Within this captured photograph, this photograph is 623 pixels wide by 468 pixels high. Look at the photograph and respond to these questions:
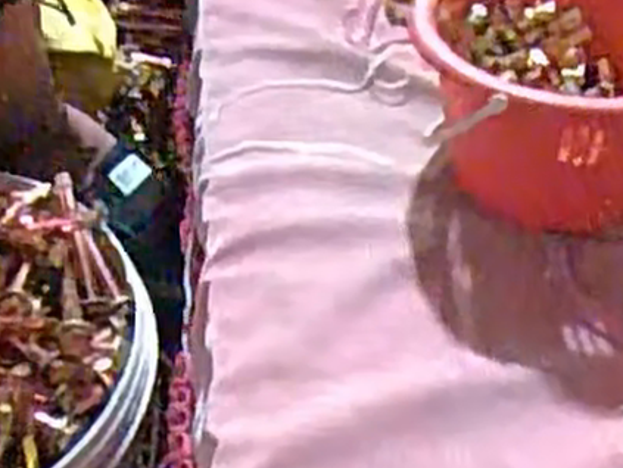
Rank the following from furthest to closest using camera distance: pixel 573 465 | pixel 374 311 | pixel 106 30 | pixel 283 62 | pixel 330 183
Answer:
pixel 106 30, pixel 283 62, pixel 330 183, pixel 374 311, pixel 573 465

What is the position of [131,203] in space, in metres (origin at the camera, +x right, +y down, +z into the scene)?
(-0.170, -0.028, 1.047)

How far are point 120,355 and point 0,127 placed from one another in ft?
1.273

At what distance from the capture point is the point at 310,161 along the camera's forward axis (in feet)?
2.279

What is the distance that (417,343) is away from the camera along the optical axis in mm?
603

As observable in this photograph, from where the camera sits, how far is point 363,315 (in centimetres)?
61.7

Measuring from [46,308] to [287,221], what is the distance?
17.3 cm

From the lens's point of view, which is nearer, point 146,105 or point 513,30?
point 513,30

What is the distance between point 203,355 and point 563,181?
240 millimetres

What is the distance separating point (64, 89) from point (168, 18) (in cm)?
18.0

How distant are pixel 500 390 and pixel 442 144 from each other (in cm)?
18.2

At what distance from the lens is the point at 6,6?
0.937 meters

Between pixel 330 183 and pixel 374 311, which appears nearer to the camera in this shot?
pixel 374 311

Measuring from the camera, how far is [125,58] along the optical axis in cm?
103.6

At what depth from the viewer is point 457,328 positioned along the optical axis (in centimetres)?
61.4

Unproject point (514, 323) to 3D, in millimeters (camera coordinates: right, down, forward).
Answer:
(110, 48, 615)

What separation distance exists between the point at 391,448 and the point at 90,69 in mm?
568

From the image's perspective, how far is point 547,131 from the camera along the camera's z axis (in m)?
0.676

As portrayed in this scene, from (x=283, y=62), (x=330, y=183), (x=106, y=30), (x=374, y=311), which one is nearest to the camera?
(x=374, y=311)

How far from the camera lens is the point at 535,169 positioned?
678mm

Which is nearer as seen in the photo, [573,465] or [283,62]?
[573,465]

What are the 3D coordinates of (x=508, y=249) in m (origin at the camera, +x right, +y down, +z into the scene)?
(0.115, 0.009, 0.657)

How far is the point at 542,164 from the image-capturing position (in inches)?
26.67
